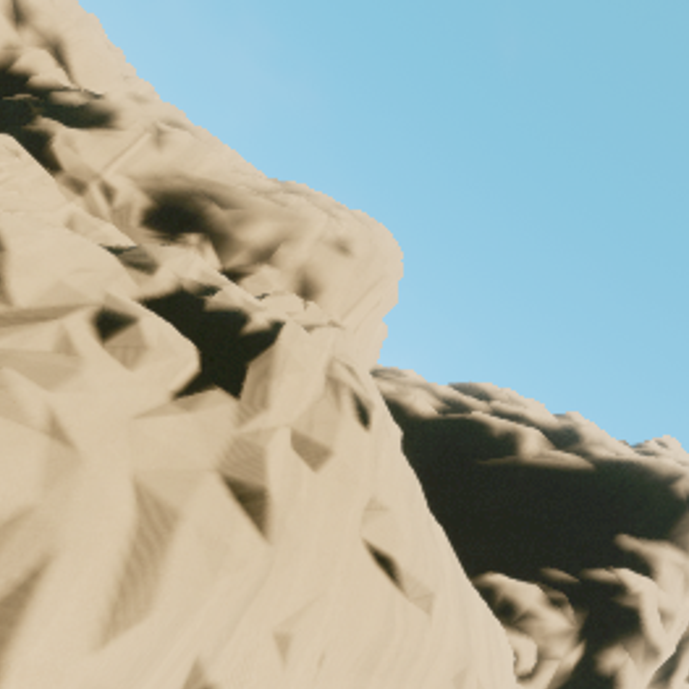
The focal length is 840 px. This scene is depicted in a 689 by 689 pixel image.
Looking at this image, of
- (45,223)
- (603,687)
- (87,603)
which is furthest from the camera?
(603,687)

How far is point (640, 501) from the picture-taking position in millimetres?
31314

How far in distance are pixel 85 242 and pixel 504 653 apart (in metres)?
11.7

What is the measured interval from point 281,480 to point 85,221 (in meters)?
10.7

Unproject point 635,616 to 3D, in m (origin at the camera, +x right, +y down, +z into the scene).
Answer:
(10.53, 9.87, 28.51)

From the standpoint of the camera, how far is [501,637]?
17073 millimetres

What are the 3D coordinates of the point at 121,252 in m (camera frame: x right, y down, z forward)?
(-4.37, -1.76, 17.78)

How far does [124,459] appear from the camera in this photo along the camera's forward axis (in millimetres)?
10695

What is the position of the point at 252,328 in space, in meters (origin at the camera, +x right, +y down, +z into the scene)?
(-1.58, -0.22, 15.58)

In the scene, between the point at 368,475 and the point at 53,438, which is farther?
the point at 368,475

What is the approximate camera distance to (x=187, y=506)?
1027 cm

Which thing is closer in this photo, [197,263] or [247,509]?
[247,509]

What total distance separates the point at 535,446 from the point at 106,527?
2527cm

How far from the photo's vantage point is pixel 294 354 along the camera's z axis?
15.0m

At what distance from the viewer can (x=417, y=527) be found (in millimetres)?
14047

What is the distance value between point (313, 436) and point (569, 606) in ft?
59.4

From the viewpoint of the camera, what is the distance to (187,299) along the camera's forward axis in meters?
16.7

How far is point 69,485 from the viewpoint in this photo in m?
9.67

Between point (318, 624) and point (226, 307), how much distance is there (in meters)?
7.26

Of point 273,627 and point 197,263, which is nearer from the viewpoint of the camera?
point 273,627

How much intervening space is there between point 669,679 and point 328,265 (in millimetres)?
23842

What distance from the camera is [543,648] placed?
26.6m

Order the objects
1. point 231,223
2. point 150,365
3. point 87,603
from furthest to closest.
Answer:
point 231,223 > point 150,365 > point 87,603
